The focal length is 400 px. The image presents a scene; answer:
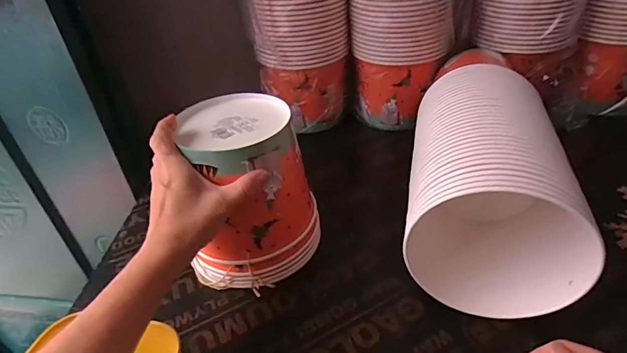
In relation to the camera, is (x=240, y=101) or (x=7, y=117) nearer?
(x=240, y=101)

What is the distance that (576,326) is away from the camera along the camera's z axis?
0.386m

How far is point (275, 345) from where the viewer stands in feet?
1.317

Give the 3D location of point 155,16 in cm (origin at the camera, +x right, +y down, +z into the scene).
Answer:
(-23.7, -24.0, 59.5)

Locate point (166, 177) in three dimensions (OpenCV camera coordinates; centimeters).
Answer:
(-13.7, 0.1, 37.1)

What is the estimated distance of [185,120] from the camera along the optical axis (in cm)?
44.9

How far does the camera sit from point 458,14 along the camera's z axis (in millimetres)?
620

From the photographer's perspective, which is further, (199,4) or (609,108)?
(609,108)

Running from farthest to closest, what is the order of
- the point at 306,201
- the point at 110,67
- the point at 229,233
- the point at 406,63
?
the point at 406,63
the point at 110,67
the point at 306,201
the point at 229,233

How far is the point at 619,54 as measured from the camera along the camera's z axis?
0.629 meters

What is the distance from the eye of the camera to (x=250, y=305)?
1.463ft

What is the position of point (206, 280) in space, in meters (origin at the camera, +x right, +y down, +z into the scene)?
(-0.127, 0.124, 0.473)

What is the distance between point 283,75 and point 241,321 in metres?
0.391

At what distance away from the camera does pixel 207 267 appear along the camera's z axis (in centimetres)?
45.7

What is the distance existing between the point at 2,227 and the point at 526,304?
3.037 feet

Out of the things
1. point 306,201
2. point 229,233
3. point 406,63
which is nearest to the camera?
point 229,233

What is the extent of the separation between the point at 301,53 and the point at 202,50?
0.162 metres

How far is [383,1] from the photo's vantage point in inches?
22.69

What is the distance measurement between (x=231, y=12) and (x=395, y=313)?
0.517 meters

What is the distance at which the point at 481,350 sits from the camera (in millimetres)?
381

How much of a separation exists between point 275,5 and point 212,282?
0.414 meters

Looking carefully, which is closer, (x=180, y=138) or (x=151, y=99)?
(x=180, y=138)

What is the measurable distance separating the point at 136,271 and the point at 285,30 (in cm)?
44.5
